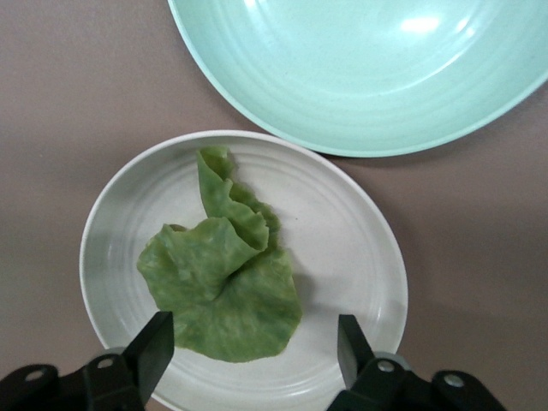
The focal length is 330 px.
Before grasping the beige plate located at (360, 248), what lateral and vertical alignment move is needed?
5.9 centimeters right and 3.6 centimeters up.

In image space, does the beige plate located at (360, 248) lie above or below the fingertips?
In the frame, the beige plate located at (360, 248) is above the fingertips.

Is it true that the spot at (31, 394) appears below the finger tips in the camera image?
Yes.

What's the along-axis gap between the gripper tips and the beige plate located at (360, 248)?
That'd be 3.5 centimeters.

